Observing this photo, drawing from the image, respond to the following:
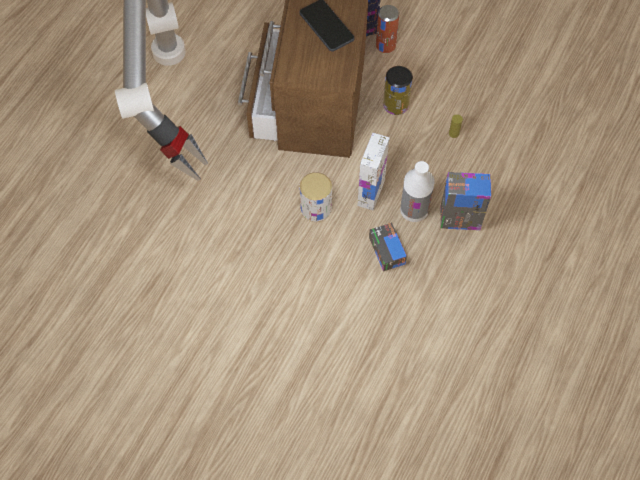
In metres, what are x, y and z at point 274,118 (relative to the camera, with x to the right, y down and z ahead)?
(-0.109, -0.290, 2.227)

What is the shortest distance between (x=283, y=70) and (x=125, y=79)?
1.144ft

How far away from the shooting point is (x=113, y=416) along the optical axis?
6.556 ft

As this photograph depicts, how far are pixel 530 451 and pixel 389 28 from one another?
1.086 meters

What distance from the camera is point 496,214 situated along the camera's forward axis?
2223 mm

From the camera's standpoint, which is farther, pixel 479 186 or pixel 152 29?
pixel 152 29

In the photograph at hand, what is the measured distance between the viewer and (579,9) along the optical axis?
2.512m

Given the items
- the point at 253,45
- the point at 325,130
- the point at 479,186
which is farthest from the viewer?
the point at 253,45

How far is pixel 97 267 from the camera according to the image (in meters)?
2.161

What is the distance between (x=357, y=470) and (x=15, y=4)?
1.548 metres

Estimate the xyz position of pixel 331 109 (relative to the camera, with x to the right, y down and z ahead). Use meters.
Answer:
(0.026, -0.297, 2.126)

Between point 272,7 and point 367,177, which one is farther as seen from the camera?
point 272,7

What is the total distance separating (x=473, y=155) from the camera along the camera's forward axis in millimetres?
2299

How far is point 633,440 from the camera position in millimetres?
1972

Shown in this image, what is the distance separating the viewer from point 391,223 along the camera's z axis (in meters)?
2.166

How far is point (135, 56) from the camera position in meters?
2.046

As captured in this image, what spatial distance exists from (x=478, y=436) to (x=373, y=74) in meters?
0.971
